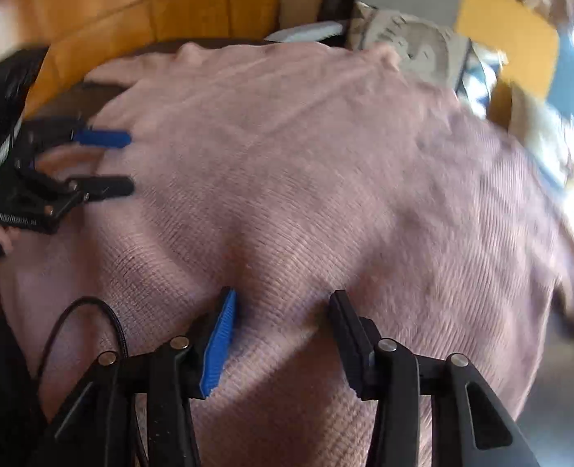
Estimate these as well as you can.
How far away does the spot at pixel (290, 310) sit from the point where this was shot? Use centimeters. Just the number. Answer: 11.6
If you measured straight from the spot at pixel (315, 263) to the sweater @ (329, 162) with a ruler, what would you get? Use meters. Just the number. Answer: 0.078
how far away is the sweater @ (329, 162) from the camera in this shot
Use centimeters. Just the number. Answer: 17.0
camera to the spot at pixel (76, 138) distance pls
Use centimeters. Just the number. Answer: 15.8
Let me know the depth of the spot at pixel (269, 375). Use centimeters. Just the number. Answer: 10.5
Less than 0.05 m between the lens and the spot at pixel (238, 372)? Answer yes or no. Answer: No
